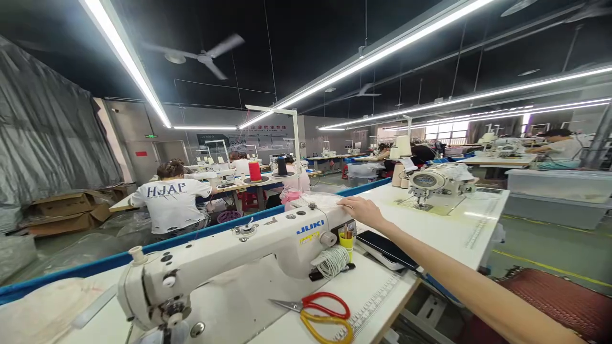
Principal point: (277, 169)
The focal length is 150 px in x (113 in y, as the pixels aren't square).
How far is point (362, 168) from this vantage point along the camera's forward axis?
3325 mm

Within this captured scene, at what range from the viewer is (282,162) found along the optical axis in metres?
0.667

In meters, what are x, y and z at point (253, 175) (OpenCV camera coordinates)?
(-0.097, 0.030, 0.612)

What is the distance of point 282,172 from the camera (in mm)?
680

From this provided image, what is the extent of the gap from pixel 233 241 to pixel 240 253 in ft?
0.115

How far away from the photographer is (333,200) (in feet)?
1.581

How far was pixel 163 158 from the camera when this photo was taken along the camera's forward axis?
6.339 metres

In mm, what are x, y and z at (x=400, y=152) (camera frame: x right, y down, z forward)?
(953, -185, 1155)

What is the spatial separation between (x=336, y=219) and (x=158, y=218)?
1138mm

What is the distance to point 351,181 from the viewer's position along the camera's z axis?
368.4 cm

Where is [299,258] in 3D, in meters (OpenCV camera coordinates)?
(0.057, 0.300, 0.379)

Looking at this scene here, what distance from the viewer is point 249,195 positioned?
2843 millimetres

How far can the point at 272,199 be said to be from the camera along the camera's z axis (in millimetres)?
1959

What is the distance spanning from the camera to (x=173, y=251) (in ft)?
0.923
